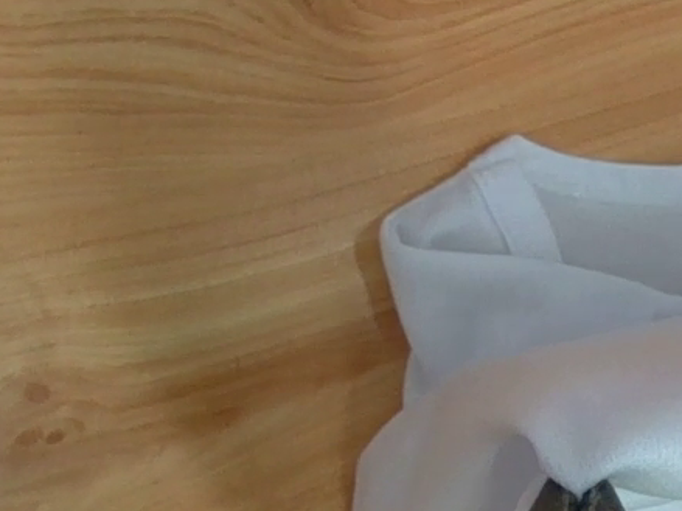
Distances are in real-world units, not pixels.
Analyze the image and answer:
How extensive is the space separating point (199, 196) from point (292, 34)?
0.158 ft

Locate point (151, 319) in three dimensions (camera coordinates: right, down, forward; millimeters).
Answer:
(-44, 16, 264)

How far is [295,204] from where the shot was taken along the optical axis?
10.79 inches

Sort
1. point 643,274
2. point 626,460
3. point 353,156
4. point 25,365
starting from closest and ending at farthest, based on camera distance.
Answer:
point 626,460
point 25,365
point 353,156
point 643,274

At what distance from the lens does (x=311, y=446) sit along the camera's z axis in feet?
0.90

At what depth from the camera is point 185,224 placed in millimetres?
267

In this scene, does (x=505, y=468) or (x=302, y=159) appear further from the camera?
(x=302, y=159)

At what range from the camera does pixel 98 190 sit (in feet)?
0.86

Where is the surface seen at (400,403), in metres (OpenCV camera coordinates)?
(0.016, 0.040, 0.279)

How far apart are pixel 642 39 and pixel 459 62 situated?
0.199 feet

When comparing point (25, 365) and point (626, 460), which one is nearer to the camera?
point (626, 460)

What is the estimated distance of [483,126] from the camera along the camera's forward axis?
288mm

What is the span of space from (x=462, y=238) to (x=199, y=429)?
8.6 centimetres

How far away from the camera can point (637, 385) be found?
5.52 inches

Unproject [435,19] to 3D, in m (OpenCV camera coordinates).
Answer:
(0.027, -0.064, 0.285)

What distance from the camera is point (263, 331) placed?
0.27 m

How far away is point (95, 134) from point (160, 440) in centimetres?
7.5

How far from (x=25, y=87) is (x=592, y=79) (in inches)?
5.87

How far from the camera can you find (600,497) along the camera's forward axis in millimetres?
130

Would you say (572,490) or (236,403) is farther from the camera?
(236,403)

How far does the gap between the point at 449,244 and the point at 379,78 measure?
48mm

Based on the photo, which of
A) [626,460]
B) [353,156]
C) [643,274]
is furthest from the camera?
[643,274]

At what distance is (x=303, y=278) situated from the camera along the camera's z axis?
0.899 feet
